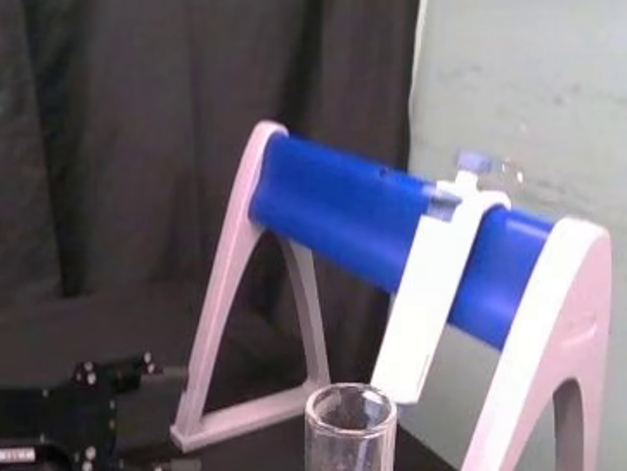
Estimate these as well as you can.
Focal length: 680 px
what depth is the spot at pixel <234, 18> at
A: 0.852 m
B: 1.785 m
A: 0.852 m
From where this photo was taken, how far away is the spot at pixel <359, 445>?
A: 0.038 m
B: 0.214 m
C: 0.121 m
D: 0.068 m
C: 0.121 m
Camera-to-spot at pixel <435, 246> range?
A: 0.359 m
B: 0.176 m
C: 0.086 m
D: 0.042 m
A: 0.359 m
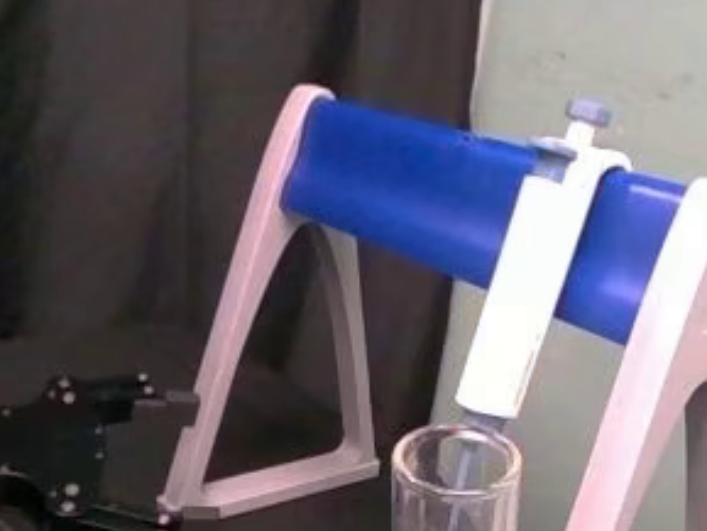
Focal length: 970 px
what depth is the spot at pixel <558, 106> at
A: 0.960 m
B: 1.822 m
A: 0.960 m
From where this photo was taken, how far away is the spot at pixel <179, 395>?
A: 0.793 m
B: 1.242 m
C: 0.324 m
D: 0.507 m
D: 0.507 m
Camera-to-spot at pixel <590, 473> range?
A: 0.390 m
B: 0.198 m
C: 0.051 m
D: 0.101 m
A: 0.390 m
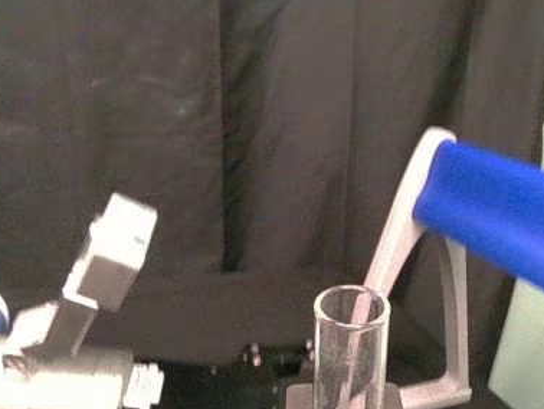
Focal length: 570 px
what depth is the test tube near <348, 373> at
A: 0.084 m
B: 0.126 m
B: 0.126 m
From where this photo was taken, how far away is the spot at pixel <180, 118>?
A: 0.481 m
B: 0.744 m
B: 0.744 m
Camera-to-spot at pixel <64, 46> range?
A: 1.164 m
B: 0.684 m
B: 0.684 m
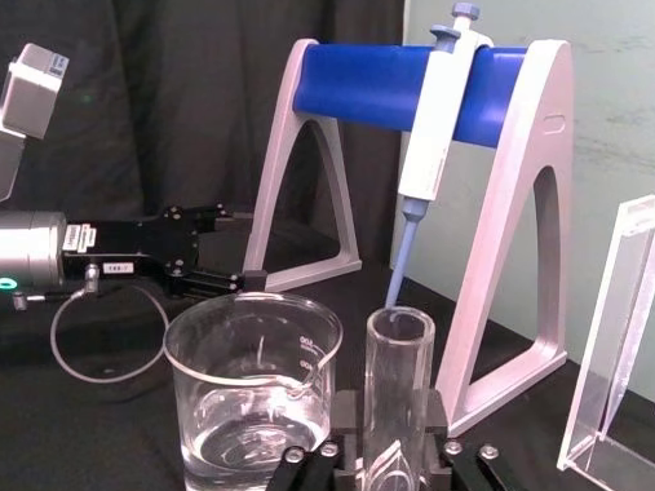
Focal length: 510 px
what depth is the spot at pixel <222, 244> at
A: 0.355 m
B: 0.733 m
B: 0.733 m
From where this photo was taken, how far away is the spot at pixel <306, 93>?
A: 0.295 m
B: 0.170 m
C: 0.514 m
C: 0.514 m
Camera-to-test tube near <397, 376> range?
A: 0.083 m
B: 0.129 m
B: 0.129 m
